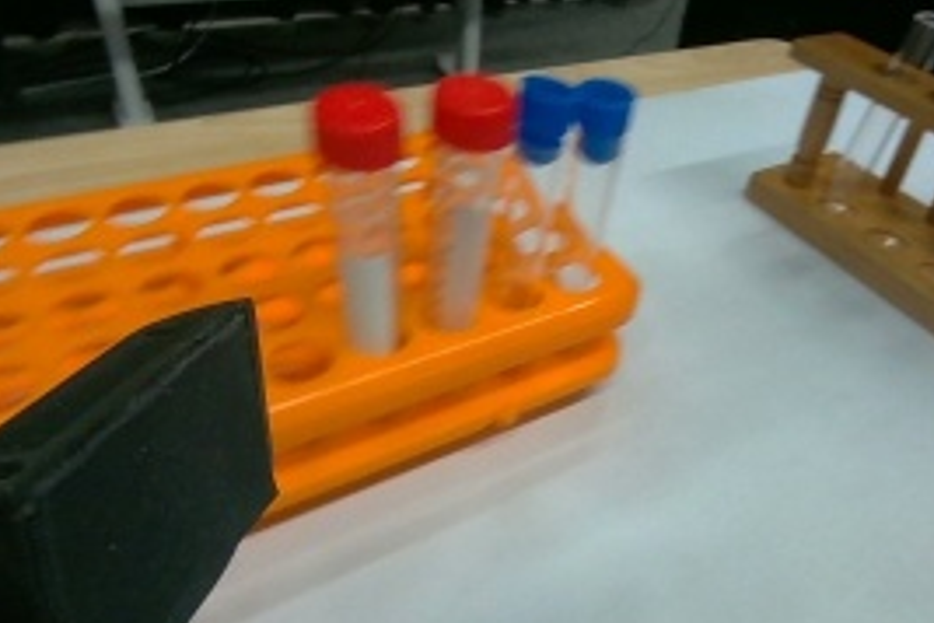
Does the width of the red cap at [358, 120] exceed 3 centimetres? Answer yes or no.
no
